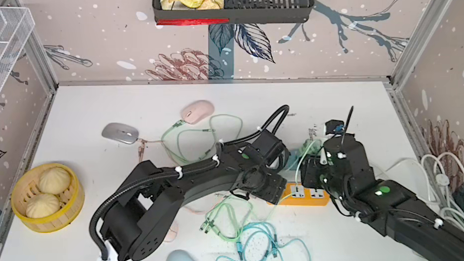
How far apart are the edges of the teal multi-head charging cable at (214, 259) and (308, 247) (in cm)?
22.8
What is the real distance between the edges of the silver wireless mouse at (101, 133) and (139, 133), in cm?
11.8
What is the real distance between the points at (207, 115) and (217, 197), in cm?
28.3
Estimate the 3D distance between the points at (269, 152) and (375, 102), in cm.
60.6
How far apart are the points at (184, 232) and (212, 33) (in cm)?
60.9
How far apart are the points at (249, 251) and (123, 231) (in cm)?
43.3
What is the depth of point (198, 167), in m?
0.619
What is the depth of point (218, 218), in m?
0.924
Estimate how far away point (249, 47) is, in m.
1.195
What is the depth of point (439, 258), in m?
0.583
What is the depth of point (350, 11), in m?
1.085
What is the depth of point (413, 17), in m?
1.083
